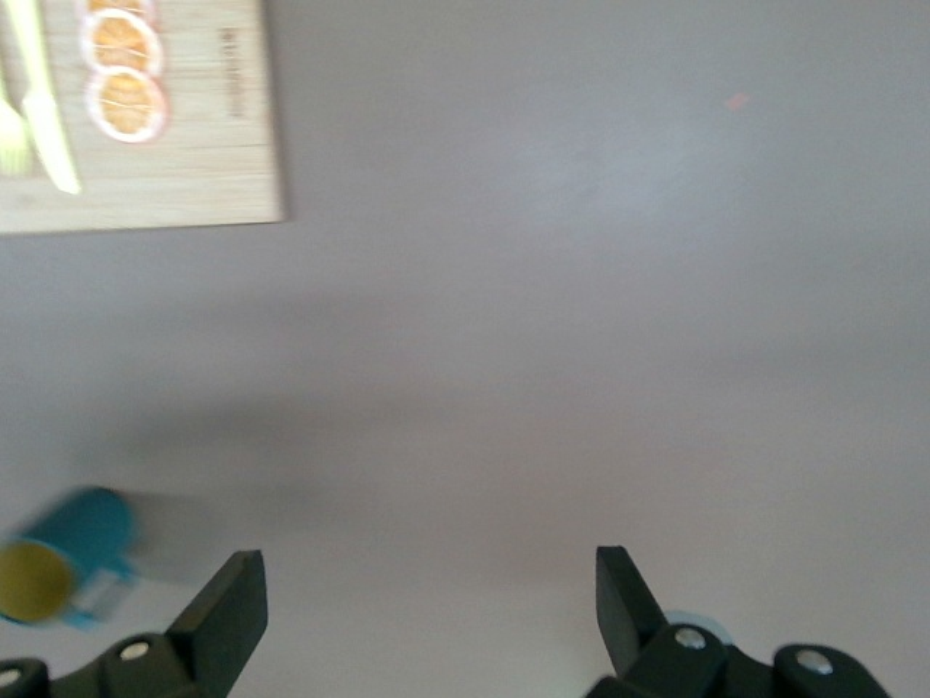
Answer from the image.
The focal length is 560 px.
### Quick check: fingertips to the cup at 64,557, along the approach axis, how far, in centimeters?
Approximately 27.9 cm.

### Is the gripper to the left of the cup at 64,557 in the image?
No.

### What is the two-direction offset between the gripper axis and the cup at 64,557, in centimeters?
Left: 31.6 cm; down: 14.1 cm.

